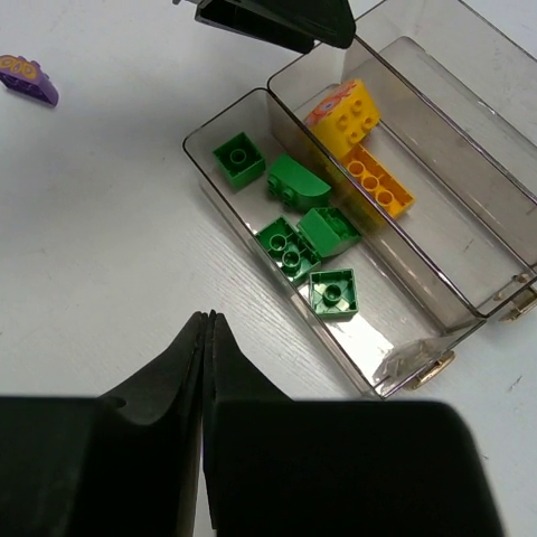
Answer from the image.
[request] Mirror this picture across its horizontal midline: is the purple brick at 21,75 now right or left of centre?
[reply] left
[request] Suppose a detector swapped the horizontal pixel positions of the yellow brick at 342,120 and the small green brick at 241,161, with x growing rightward. Would the x-value it gives the yellow brick at 342,120 be too large or too small?
[reply] too small
[request] If the image is read out row by row starting from the top, is the purple brick at 21,75 reached before the small green brick at 241,161?
[reply] yes
[request] Which direction, left or right as seen in the image, should the yellow brick at 342,120 be nudged to get it closer to the purple brick at 21,75?
[reply] left
